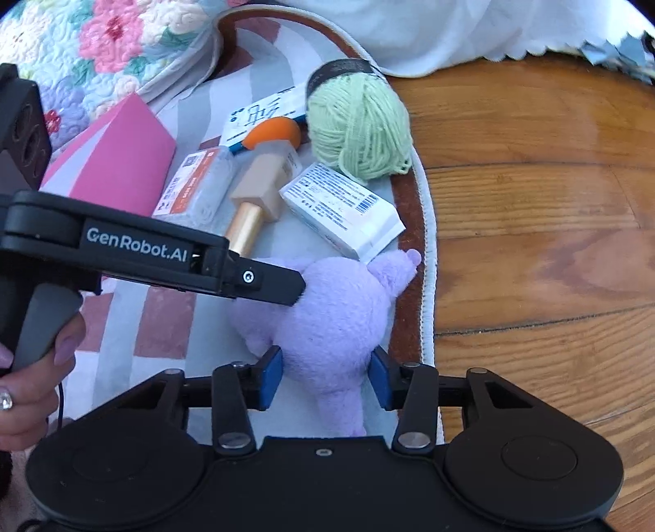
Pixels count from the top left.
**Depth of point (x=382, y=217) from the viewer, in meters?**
Around 0.186 m.

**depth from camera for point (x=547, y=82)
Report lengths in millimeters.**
It's about 236 mm away.

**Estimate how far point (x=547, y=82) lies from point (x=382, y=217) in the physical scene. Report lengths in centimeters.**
Close to 32.0 cm.

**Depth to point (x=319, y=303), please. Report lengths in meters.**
0.130 m from the camera.

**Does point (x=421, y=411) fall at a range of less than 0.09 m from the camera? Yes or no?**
yes

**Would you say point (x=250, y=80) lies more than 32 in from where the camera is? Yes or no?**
no

